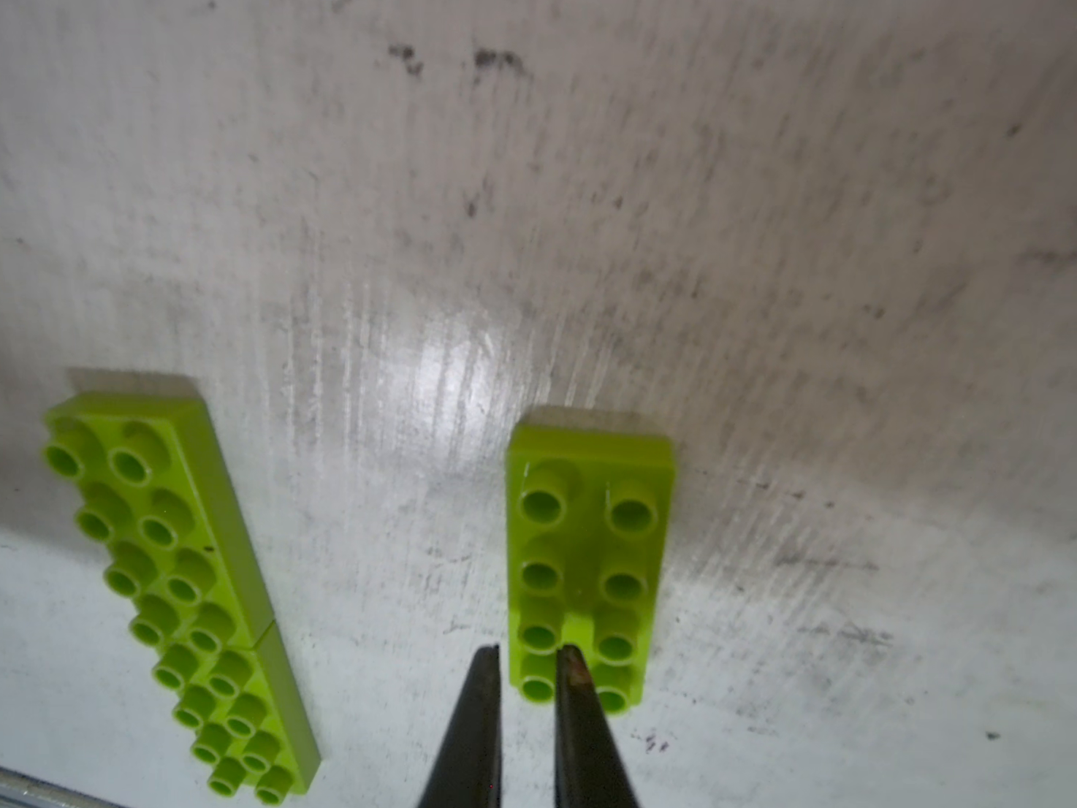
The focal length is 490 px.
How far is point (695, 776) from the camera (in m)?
0.14
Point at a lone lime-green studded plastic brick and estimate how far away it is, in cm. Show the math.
Position in the image: (589, 564)
Endpoints: (508, 563), (659, 577)
Apparent span = √((659 - 508)² + (577 - 563)²) = 152 px
Real span ≈ 3.0 cm
Depth = focal length × real span / apparent span = 490 × 3.0 / 152 = 9.7 cm
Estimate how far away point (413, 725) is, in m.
0.15
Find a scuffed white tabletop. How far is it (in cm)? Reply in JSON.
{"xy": [574, 199], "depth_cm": 8.3}
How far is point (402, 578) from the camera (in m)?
0.12
